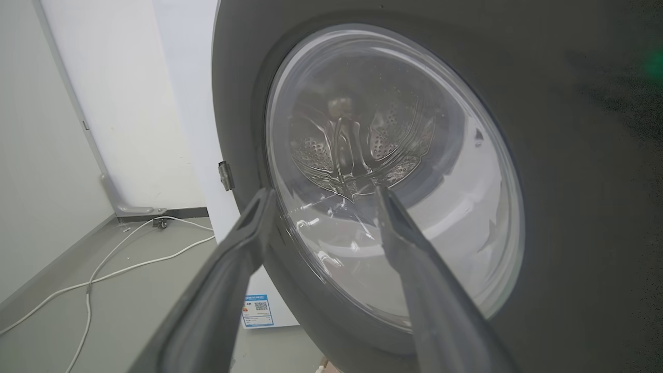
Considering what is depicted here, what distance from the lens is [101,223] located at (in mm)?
1041

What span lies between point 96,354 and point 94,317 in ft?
0.47

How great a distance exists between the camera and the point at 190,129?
0.41 m

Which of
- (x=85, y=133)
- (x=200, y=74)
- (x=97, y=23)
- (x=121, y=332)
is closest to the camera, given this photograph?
(x=200, y=74)

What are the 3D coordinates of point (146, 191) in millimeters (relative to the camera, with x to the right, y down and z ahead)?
(-815, 49, 1112)

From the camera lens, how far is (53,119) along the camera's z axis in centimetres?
83.5

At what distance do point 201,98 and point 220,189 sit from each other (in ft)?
0.52

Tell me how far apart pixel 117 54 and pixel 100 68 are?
88 millimetres

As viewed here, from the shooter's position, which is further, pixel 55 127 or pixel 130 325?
pixel 55 127

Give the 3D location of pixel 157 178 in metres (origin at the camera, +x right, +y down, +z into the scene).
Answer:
(-0.745, -0.011, 1.084)

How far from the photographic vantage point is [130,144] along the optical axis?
1.01 metres

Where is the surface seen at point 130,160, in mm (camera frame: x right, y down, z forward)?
(-833, -84, 1039)

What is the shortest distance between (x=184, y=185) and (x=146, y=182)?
0.524 ft

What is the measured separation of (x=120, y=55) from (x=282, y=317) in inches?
40.14

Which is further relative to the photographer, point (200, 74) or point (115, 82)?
point (115, 82)

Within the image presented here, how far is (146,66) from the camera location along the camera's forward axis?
877mm

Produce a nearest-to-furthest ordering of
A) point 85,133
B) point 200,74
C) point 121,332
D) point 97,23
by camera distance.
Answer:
point 200,74, point 121,332, point 97,23, point 85,133

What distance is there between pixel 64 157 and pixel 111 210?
0.30m

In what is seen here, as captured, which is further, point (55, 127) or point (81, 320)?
point (55, 127)

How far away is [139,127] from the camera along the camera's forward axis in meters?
0.98

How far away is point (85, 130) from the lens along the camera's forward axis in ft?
3.16

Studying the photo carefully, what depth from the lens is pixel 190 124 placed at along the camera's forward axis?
1.316 feet

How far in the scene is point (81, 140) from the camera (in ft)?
3.11
